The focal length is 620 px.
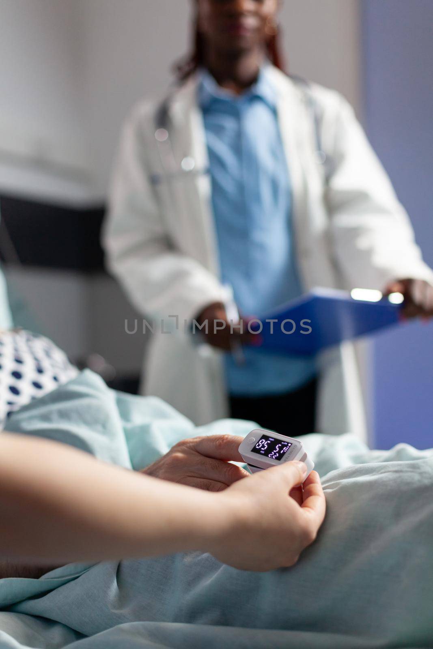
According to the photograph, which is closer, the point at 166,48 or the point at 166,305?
the point at 166,305

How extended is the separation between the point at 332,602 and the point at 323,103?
111cm

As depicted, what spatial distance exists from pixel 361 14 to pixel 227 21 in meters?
0.60

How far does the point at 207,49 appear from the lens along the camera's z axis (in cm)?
131

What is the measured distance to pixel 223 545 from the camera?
0.33 meters

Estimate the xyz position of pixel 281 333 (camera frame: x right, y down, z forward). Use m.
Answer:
(0.10, 0.01, 0.96)

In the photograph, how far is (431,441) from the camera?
979mm

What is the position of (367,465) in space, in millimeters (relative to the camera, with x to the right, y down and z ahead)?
(109, 102, 447)

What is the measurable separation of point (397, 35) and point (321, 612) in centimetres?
136

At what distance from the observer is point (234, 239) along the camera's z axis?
122 centimetres

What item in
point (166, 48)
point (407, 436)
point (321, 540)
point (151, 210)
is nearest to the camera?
point (321, 540)

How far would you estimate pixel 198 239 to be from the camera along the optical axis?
1.23 meters

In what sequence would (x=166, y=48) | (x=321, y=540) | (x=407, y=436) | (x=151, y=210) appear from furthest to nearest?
(x=166, y=48), (x=151, y=210), (x=407, y=436), (x=321, y=540)

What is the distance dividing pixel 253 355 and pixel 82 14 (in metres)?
1.10

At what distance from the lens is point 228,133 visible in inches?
49.0

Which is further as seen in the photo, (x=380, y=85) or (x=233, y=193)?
(x=380, y=85)

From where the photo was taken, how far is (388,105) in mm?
1500

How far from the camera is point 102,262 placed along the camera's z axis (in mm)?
2166

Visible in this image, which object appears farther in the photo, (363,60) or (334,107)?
(363,60)

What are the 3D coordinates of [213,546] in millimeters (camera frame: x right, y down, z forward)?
(-2, 119, 332)

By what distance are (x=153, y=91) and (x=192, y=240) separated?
3.41 feet

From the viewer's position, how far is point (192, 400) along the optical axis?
3.95ft

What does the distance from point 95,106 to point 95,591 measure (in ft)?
6.38
